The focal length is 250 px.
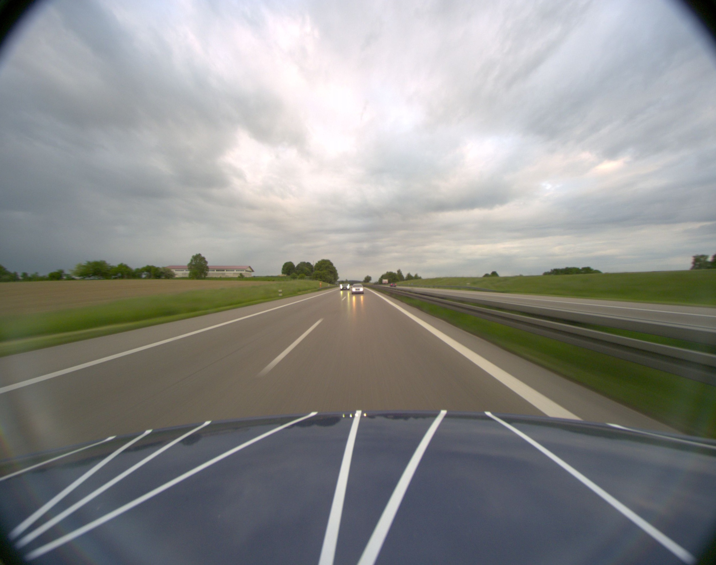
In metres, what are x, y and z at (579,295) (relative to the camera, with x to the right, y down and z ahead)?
(21.23, 0.95, 24.20)

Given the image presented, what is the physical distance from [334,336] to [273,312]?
8.49m

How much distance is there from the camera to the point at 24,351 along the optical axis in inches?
263

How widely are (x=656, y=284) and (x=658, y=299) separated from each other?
5.56 meters

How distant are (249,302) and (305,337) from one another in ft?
60.6

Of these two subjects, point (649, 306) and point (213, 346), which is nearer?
point (213, 346)

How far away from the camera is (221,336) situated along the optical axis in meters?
8.34

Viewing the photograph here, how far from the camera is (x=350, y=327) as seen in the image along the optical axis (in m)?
9.34

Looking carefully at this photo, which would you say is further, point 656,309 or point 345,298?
point 345,298

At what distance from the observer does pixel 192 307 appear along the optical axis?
1672cm

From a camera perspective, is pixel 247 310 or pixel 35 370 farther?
pixel 247 310

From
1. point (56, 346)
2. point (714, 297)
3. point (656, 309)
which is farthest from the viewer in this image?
point (714, 297)

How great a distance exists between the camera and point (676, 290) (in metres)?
18.9

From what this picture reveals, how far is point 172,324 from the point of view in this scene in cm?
1141

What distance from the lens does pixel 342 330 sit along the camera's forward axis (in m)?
8.78

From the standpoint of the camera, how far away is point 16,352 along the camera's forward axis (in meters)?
6.59

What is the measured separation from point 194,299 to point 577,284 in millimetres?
39588

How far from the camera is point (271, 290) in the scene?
37.8 m

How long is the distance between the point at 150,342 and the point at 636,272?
40.4m

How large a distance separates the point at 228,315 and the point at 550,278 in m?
41.3

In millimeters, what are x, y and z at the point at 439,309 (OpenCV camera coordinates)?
(3960, 1186, 12457)

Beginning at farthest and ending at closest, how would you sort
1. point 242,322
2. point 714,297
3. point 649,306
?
point 714,297
point 649,306
point 242,322

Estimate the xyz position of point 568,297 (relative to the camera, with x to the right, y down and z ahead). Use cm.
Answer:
(1874, 111, 2259)
